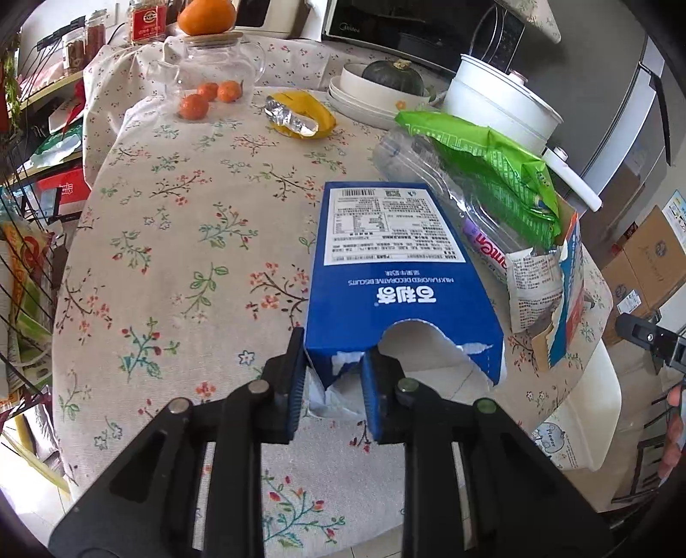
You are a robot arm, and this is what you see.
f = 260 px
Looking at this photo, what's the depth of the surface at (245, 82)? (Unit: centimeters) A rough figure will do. 33
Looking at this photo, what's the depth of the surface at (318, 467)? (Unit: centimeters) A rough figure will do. 11
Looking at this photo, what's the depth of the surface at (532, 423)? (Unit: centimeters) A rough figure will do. 14
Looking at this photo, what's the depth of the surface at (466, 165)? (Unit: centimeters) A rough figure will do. 21
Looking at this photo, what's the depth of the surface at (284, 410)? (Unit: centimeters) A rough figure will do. 7
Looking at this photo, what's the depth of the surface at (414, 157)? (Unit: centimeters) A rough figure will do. 23
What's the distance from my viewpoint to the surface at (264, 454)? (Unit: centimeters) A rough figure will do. 11
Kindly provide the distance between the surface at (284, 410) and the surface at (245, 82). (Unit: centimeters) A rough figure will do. 45
